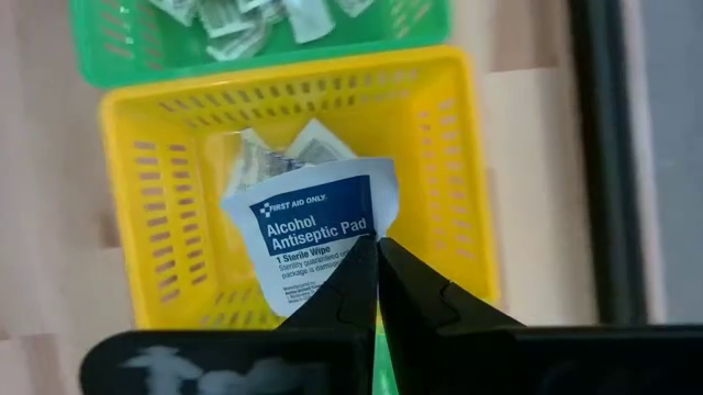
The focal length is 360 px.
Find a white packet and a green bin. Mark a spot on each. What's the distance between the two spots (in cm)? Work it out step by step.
White packet: at (303, 214), depth ≈ 11.9 cm
Green bin: at (137, 48), depth ≈ 16.9 cm
Gap across the image ≈ 11.5 cm
Depth gap = 16.9 - 11.9 = 5.0 cm
Distance = √(gap across the image² + depth gap²) = √(11.5² + 5.0²) = 12.5 cm
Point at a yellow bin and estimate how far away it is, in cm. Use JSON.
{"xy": [391, 99], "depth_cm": 19.0}
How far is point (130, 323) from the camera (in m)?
0.204
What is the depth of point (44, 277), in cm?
20.1
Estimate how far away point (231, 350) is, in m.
0.035
